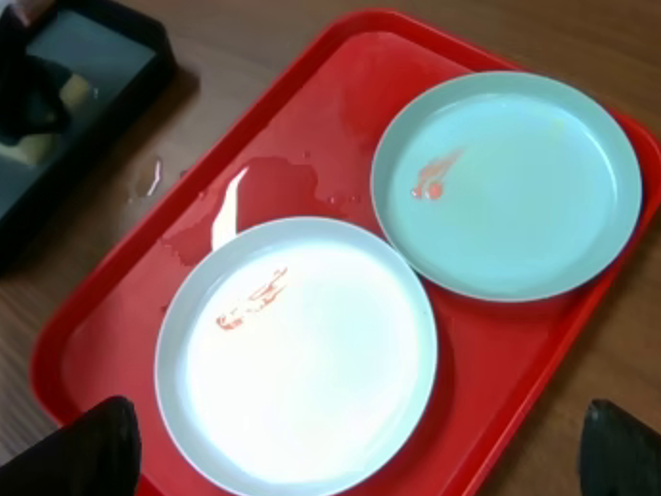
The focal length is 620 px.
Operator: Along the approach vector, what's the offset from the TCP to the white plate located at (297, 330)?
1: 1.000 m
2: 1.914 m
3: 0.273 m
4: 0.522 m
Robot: 3
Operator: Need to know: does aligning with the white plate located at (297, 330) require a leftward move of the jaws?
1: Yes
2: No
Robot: 1
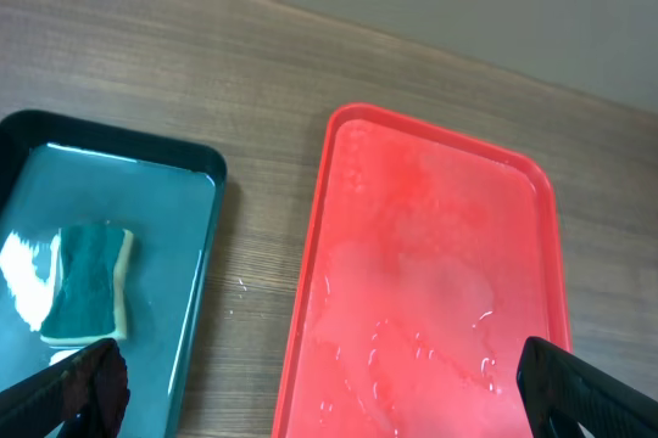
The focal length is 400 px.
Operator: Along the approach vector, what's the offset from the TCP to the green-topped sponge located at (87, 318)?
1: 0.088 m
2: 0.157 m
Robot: 2
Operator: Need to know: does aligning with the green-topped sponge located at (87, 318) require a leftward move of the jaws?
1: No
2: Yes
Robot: 2
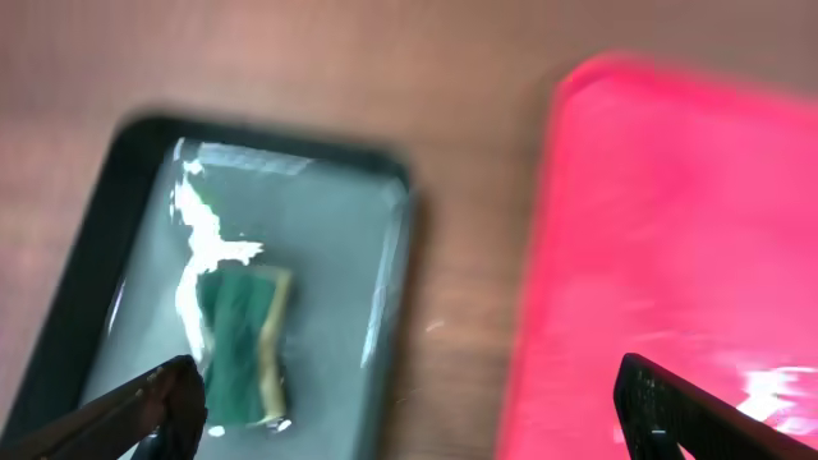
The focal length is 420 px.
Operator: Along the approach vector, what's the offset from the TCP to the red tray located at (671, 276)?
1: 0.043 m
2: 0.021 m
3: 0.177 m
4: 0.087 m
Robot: 3
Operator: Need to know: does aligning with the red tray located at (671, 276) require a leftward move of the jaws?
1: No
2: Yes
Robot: 1
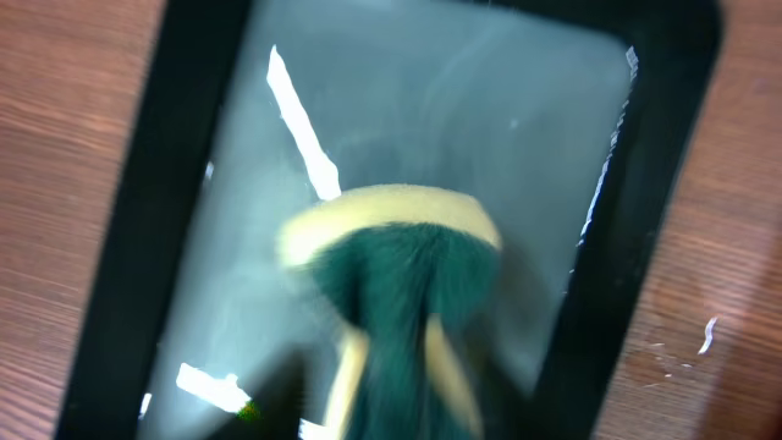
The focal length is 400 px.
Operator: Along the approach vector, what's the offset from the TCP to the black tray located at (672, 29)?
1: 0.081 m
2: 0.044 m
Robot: 1
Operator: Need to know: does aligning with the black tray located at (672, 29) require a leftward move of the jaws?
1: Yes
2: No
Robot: 2
